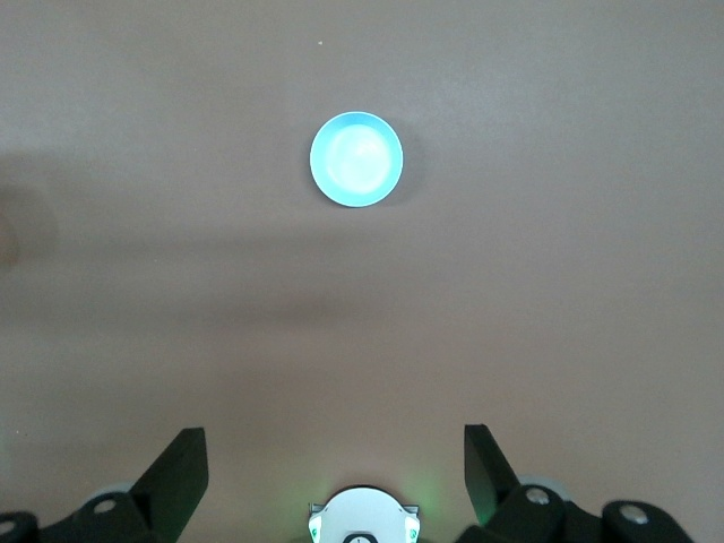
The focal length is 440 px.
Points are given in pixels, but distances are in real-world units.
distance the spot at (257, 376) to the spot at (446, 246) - 36.0 cm
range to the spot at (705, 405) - 67.1 cm
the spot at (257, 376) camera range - 69.9 cm
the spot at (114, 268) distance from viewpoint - 66.6 cm
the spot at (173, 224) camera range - 64.2 cm
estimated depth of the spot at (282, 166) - 61.2 cm
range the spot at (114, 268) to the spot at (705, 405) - 93.4 cm
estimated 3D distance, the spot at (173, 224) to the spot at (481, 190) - 44.7 cm
